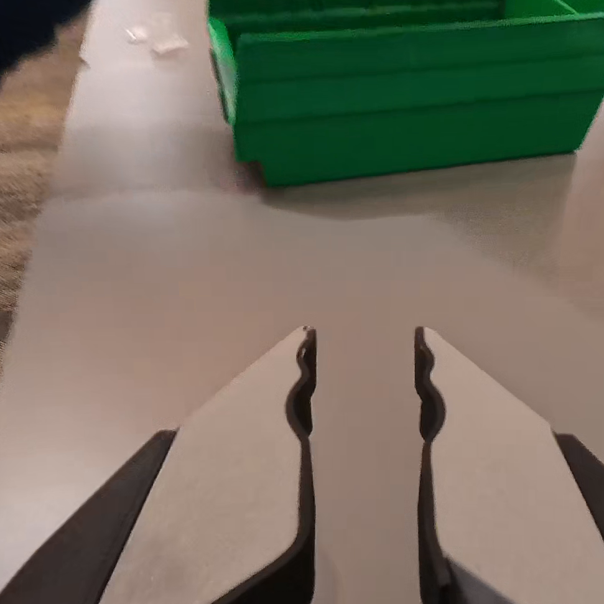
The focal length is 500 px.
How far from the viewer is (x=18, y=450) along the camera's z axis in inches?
9.84

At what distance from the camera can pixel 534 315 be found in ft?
0.948

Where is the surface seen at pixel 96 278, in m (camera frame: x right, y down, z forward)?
(-0.124, -0.009, 0.340)

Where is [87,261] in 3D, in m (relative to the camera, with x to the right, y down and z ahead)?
(-0.133, -0.020, 0.353)

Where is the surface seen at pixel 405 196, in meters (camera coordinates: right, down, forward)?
(0.082, -0.073, 0.386)

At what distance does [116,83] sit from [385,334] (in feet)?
1.319

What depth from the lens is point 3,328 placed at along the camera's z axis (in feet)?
4.642

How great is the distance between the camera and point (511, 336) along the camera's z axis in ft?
0.913

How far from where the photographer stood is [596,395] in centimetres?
24.3

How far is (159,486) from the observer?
82mm

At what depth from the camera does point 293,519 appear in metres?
0.073

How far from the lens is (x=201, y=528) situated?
0.073 metres

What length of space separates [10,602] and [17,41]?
15.55 inches

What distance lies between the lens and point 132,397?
0.268 meters
